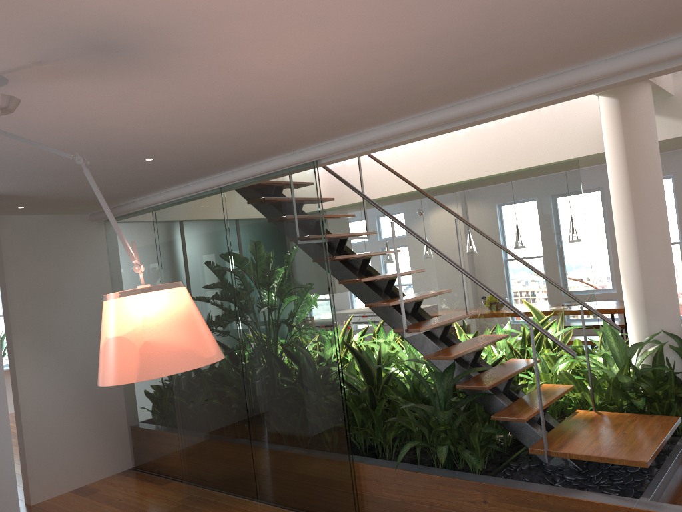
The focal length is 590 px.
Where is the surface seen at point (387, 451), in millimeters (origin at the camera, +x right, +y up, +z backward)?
(295, -1242, -3765)

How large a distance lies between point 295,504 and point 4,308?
285cm

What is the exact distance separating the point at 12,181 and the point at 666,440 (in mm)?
3923

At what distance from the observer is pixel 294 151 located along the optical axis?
142 inches

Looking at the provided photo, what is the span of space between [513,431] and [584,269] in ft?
6.99

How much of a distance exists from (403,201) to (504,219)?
1.15 meters

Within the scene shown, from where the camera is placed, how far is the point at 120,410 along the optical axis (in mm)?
5390

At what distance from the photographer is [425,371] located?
16.6 ft

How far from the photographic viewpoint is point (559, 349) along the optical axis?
481 cm

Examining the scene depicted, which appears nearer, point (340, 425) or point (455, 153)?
point (340, 425)

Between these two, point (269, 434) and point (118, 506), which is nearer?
point (269, 434)

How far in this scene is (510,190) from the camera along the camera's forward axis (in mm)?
5451

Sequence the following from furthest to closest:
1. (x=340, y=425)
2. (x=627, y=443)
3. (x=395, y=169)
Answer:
(x=395, y=169)
(x=340, y=425)
(x=627, y=443)

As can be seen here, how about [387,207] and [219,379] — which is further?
[387,207]

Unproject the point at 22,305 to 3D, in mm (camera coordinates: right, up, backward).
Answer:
(-2608, -401, -4844)

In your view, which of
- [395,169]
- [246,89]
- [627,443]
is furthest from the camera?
[395,169]

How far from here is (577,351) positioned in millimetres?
4376

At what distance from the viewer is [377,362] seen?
14.6 feet

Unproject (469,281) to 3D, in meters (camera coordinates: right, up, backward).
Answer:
(1.26, -0.25, -5.78)

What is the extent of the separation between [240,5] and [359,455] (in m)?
3.13

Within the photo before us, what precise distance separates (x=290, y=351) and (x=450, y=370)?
1.06 metres

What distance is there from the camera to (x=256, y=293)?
13.5 ft

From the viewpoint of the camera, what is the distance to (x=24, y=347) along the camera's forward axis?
4.82 metres
